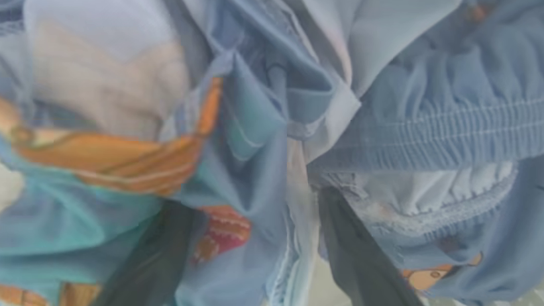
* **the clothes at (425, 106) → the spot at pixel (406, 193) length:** 2.9 centimetres
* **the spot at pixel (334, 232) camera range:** 8.7 centimetres
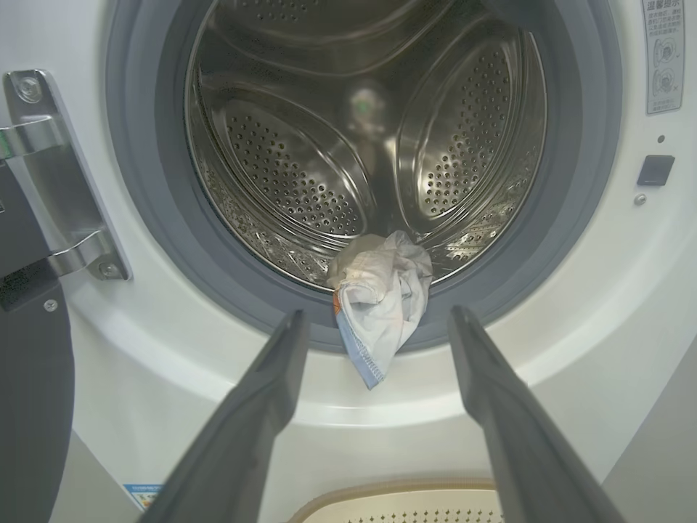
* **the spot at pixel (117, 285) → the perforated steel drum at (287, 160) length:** 36.5 centimetres
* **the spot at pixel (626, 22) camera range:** 19.2 centimetres
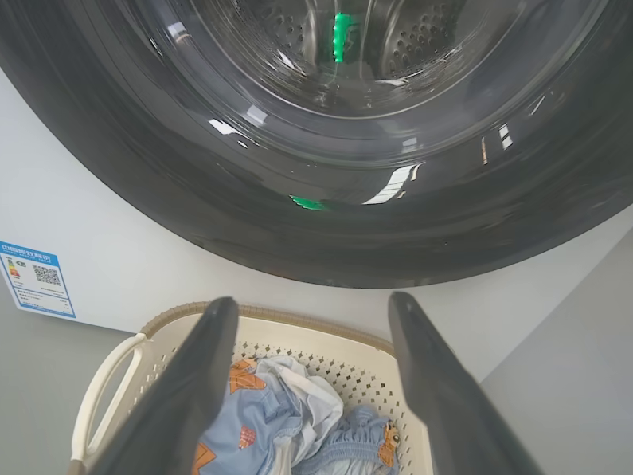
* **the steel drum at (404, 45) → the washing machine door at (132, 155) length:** 21.9 centimetres
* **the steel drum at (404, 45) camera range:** 30.0 centimetres
